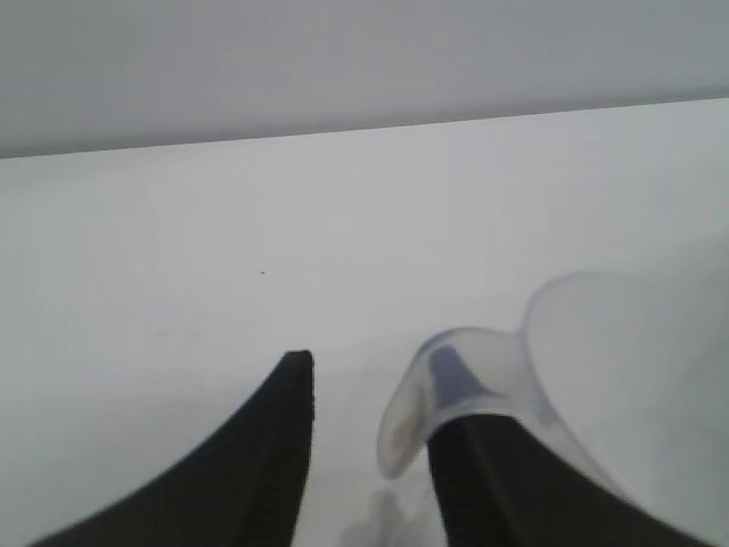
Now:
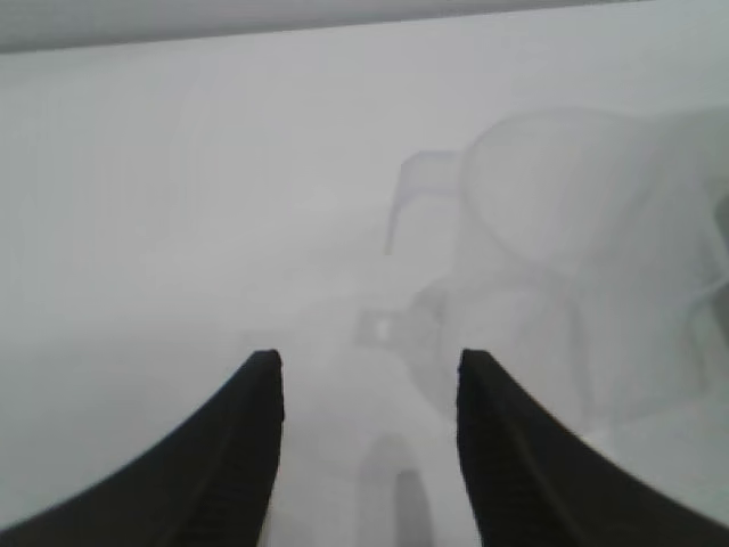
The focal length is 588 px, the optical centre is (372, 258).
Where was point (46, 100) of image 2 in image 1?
[22, 202]
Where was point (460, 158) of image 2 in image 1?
[499, 282]
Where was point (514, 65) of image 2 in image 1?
[552, 165]
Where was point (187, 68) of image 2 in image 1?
[187, 165]
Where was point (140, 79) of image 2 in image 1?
[133, 176]
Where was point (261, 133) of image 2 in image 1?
[267, 246]
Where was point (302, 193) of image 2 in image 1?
[313, 326]
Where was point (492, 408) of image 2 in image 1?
on the gripper
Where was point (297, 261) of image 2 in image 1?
hidden
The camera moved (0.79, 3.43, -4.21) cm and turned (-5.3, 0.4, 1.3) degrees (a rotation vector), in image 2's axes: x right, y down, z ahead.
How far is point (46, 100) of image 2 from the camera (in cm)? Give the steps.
Same point in image 1: (22, 202)
Lens distortion: small
Corrected for the turn = (22, 202) rotated by (5.3, -0.4, -1.3) degrees = (10, 154)
Shift in y = 154 - 100 = 54 px
Pixels from centre = 154 - 258 = -104 px
Depth = (focal length * move down - pixels from centre * move ahead) / shift = (588 * 3.43 - (-104) * (-4.21)) / 54 = (2016.84 - 437.84) / 54 = 1579 / 54 = 29.2 cm
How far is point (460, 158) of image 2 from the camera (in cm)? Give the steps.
Same point in image 1: (499, 282)
Lens distortion: small
Corrected for the turn = (499, 282) rotated by (5.3, -0.4, -1.3) degrees = (495, 225)
Shift in y = 225 - 158 = 67 px
Pixels from centre = 225 - 258 = -33 px
Depth = (focal length * move down - pixels from centre * move ahead) / shift = (588 * 3.43 - (-33) * (-4.21)) / 67 = (2016.84 - 138.93) / 67 = 1877.91 / 67 = 28.0 cm
